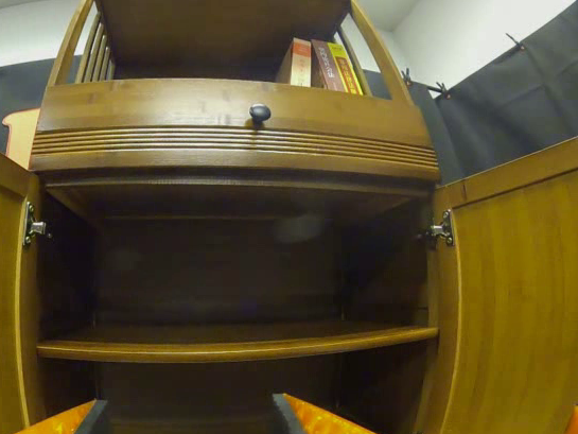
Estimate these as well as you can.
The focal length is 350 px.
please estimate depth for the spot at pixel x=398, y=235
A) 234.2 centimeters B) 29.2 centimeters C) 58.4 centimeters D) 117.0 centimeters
C
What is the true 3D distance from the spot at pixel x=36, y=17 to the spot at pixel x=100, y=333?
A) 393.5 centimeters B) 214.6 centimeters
B
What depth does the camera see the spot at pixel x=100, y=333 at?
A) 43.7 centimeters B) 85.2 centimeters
A
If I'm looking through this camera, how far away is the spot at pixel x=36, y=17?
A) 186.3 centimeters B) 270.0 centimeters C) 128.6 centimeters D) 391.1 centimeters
C
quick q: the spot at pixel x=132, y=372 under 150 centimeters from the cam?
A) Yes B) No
A
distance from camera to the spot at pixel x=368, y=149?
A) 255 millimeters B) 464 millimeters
B
